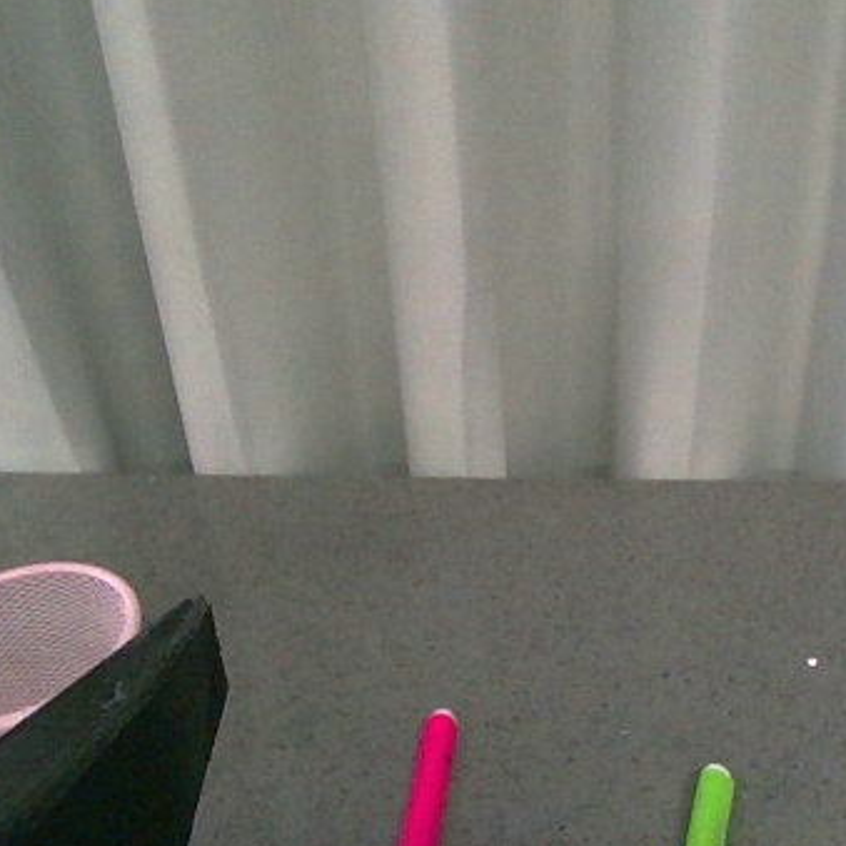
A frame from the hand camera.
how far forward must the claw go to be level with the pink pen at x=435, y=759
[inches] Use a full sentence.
Depth-wise, along the approach, the pink pen at x=435, y=759 lies in front of the fingers by 8.8 in.
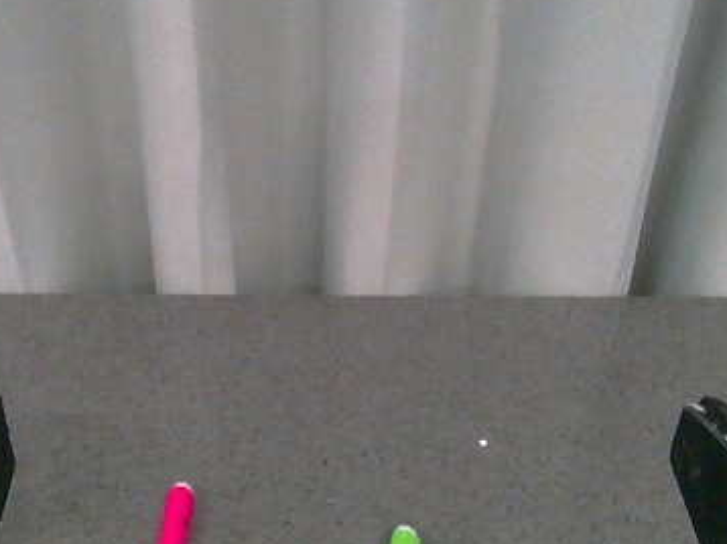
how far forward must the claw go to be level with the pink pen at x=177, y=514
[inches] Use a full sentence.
Depth-wise, along the approach, the pink pen at x=177, y=514 lies in front of the fingers by 9.0 in.
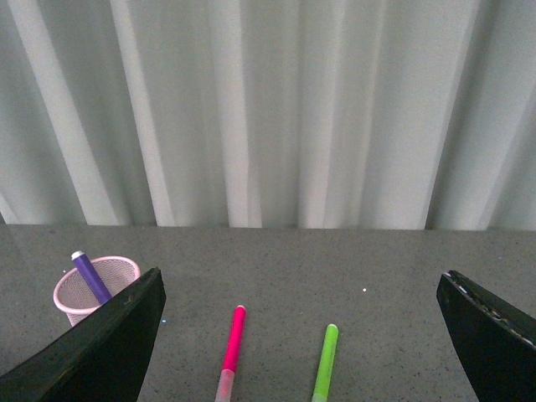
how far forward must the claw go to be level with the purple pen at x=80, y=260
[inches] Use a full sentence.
Depth-wise, along the approach, the purple pen at x=80, y=260 lies in front of the fingers by 9.1 in.
